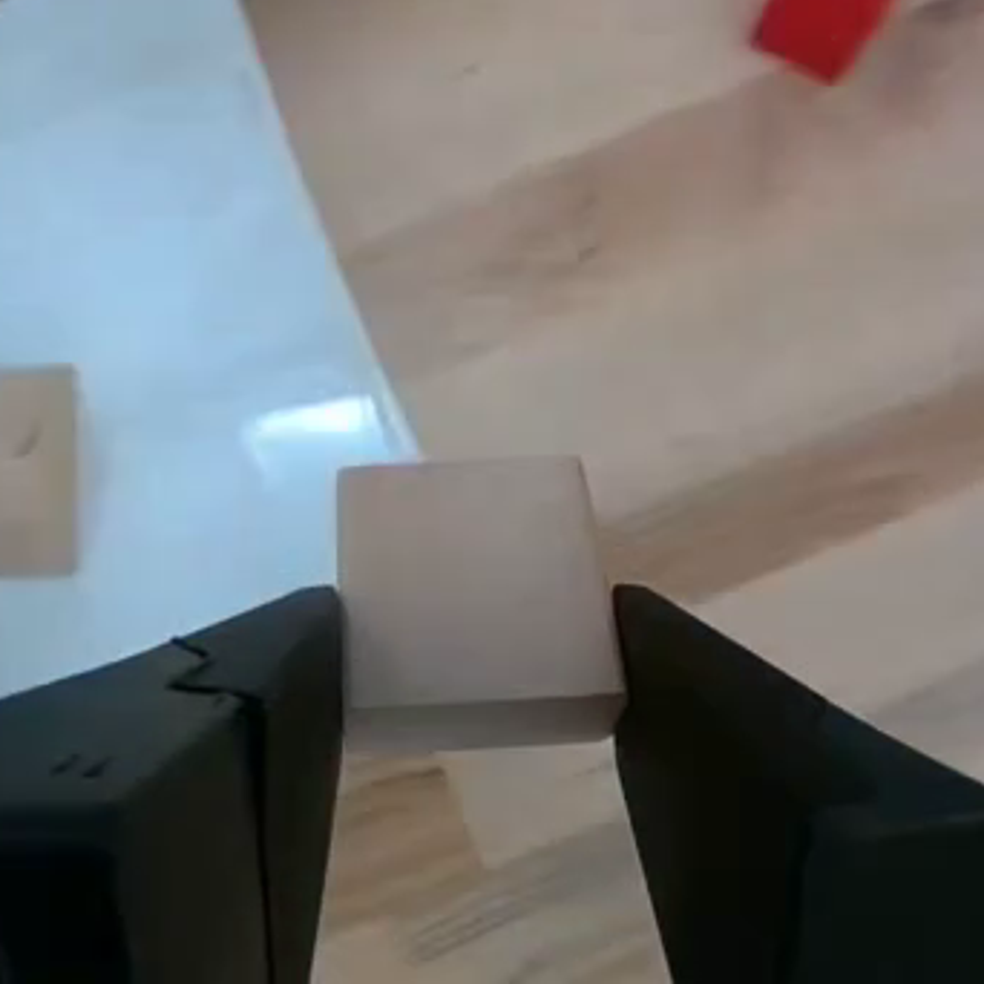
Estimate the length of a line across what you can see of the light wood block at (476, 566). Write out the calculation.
Actual span ≈ 3.4 cm
Opposite edges: (471, 463), (487, 748)
Apparent span = √((487 − 471)² + (748 − 463)²) = 285 px
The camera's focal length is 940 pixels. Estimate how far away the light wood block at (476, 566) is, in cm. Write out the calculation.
Distance = focal length × actual span / apparent span = 940 × 3.4 / 285 = 11.2 cm
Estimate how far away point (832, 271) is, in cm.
26.4
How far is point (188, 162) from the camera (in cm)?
27.3
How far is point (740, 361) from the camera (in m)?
0.26
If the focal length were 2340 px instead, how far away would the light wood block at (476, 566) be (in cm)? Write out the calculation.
Distance = focal length × actual span / apparent span = 2340 × 3.4 / 285 = 27.9 cm
